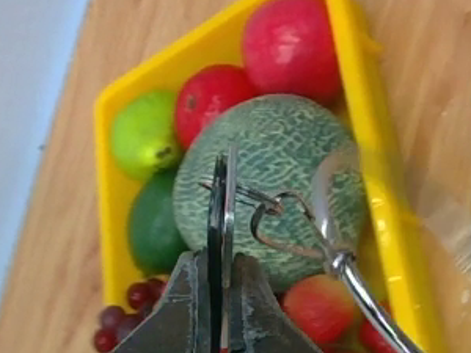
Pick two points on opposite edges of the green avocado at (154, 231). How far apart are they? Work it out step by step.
Real span ≈ 6.9 cm
Opposite edges: (147, 181), (161, 273)
Span in the image = √((161 - 147)² + (273 - 181)²) = 93 px
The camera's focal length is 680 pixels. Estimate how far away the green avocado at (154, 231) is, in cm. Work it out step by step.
Distance = focal length · real span / span in the image = 680 · 6.9 / 93 = 50.5 cm
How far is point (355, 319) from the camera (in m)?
0.391
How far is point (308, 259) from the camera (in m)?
0.382
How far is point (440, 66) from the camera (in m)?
0.439
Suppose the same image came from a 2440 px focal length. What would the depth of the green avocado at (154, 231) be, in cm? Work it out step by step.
Distance = focal length · real span / span in the image = 2440 · 6.9 / 93 = 181.0 cm
